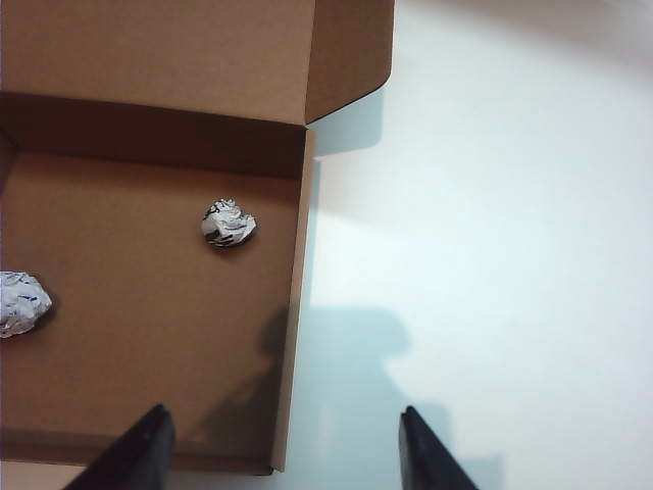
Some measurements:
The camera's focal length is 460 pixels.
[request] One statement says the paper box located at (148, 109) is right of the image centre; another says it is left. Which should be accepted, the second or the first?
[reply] The second
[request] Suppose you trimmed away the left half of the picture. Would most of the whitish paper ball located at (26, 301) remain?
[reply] No
